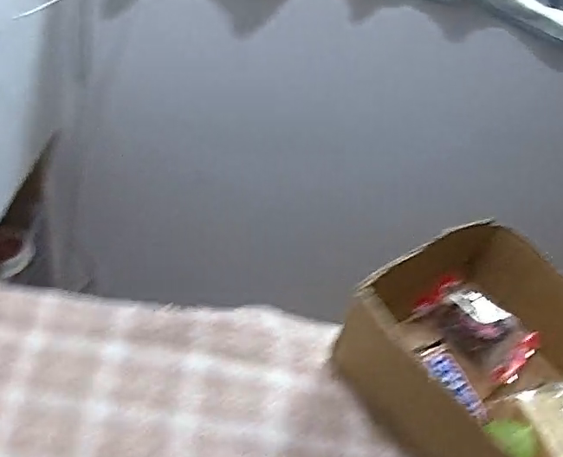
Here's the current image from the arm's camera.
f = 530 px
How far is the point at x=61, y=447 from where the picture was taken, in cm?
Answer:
23.7 centimeters
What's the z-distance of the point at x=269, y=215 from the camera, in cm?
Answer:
80.0 centimeters
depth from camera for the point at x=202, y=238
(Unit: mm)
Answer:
826 millimeters
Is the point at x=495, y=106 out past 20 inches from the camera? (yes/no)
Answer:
Yes
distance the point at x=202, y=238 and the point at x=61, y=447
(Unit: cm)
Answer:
59.6 centimeters
